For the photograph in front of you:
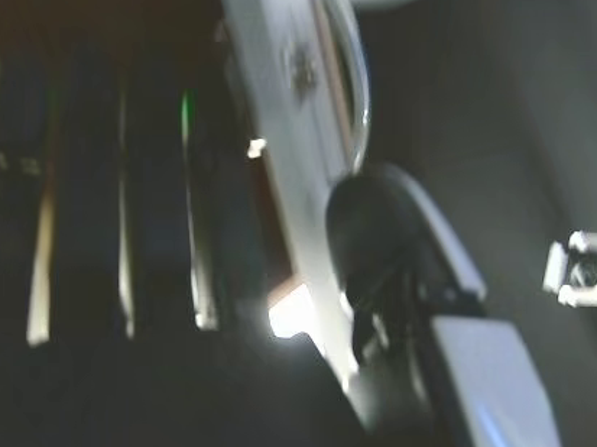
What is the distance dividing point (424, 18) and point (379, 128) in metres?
0.20

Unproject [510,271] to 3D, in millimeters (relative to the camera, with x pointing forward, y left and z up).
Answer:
(874, -385, -88)

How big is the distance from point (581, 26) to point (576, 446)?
2.418 ft

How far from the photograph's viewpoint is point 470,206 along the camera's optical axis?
34.84 inches

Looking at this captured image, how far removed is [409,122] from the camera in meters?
0.91

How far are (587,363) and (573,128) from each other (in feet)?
1.35

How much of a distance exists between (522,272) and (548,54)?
14.30 inches

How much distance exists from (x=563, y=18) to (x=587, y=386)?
0.62 metres

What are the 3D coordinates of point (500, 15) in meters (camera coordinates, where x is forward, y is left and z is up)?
(0.800, -0.322, 0.332)

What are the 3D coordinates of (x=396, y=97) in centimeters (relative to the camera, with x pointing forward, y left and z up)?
(90.6, -18.0, 23.1)

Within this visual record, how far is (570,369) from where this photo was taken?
2.813 feet

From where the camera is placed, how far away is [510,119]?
32.50 inches

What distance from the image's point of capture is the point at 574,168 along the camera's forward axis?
794 millimetres

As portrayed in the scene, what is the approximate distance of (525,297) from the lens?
87.0cm

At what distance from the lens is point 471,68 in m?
0.84

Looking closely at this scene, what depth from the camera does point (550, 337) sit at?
863mm

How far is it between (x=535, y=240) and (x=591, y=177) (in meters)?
0.13

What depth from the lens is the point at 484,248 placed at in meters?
0.89
